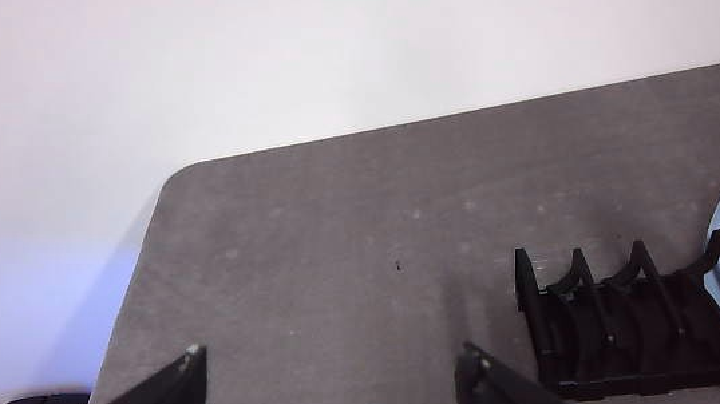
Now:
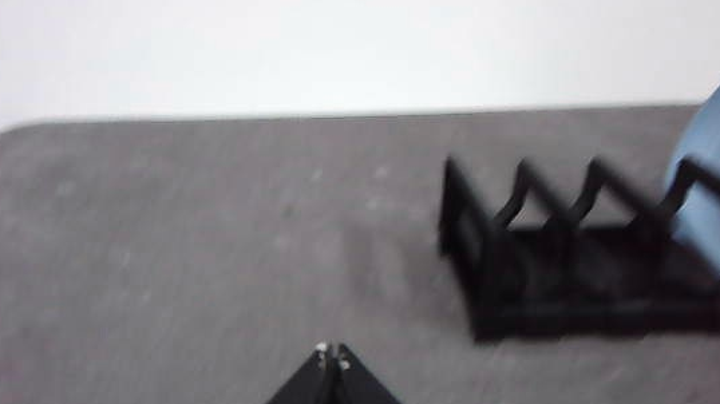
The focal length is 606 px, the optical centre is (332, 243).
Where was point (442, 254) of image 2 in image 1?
[518, 310]
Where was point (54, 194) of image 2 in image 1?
[225, 260]
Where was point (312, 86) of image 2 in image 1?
[404, 98]
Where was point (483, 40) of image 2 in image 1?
[561, 31]
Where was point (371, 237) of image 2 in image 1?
[464, 292]
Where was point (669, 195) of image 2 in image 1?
[707, 254]
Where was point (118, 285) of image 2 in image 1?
[291, 359]
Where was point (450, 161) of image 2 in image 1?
[517, 255]
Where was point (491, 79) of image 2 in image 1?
[572, 62]
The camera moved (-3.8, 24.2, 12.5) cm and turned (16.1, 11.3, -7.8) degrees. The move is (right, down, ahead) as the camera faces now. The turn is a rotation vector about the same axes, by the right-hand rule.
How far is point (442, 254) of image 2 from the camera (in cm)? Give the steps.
Match in image 1: (518, 310)
Lens distortion: small
With the camera's turn undone = (518, 310) rotated by (-16.1, -11.3, 7.8) degrees = (379, 505)
Disparity in y = 505 - 254 = 251 px
Pixels from centre = 505 - 243 = 262 px
Depth = (focal length × move down - pixels from centre × move ahead) / disparity = (606 × 24.2 - 262 × 12.5) / 251 = (14665.2 - 3275) / 251 = 11390.2 / 251 = 45.4 cm
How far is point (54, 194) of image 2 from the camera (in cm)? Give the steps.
Match in image 1: (225, 260)
Lens distortion: small
With the camera's turn undone = (225, 260) rotated by (-16.1, -11.3, 7.8) degrees = (73, 417)
Disparity in y = 417 - 194 = 223 px
Pixels from centre = 417 - 243 = 174 px
Depth = (focal length × move down - pixels from centre × move ahead) / disparity = (606 × 24.2 - 174 × 12.5) / 223 = (14665.2 - 2175) / 223 = 12490.2 / 223 = 56.0 cm
